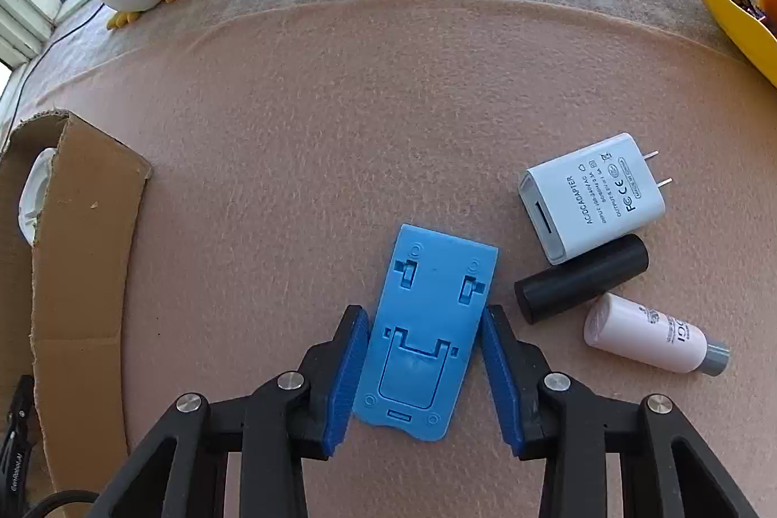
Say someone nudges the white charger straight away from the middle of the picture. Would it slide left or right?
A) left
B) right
B
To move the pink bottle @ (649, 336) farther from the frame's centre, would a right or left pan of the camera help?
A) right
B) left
B
